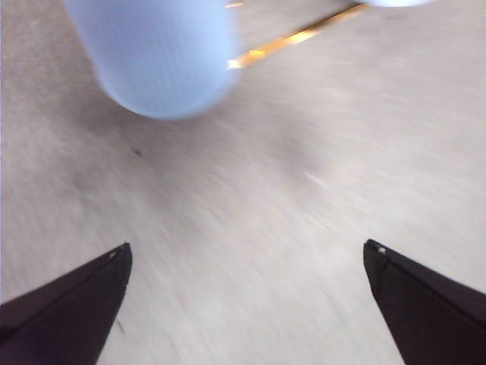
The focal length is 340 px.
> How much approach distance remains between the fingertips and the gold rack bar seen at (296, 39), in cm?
17.8
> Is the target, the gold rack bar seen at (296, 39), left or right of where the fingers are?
right
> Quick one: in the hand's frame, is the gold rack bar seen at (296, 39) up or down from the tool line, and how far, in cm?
up by 8.2
